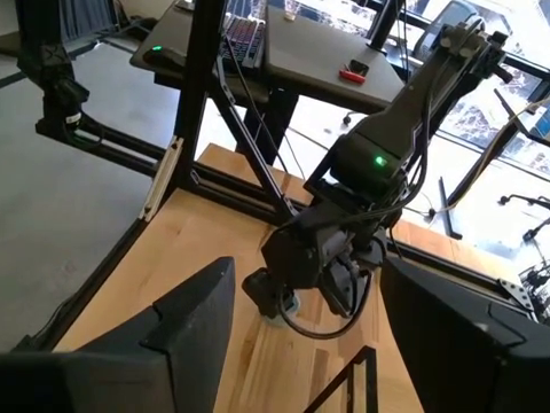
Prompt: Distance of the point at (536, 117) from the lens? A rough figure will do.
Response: About 2107 mm

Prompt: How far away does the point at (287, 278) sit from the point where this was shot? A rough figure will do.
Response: About 376 mm

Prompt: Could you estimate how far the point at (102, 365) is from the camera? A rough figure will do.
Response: About 40 mm

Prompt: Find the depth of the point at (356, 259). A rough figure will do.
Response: About 692 mm

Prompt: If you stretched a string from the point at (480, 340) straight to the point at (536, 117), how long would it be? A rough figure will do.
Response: About 2579 mm

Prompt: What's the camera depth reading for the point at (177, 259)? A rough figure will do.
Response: About 586 mm

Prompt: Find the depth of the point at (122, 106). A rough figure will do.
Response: About 2372 mm

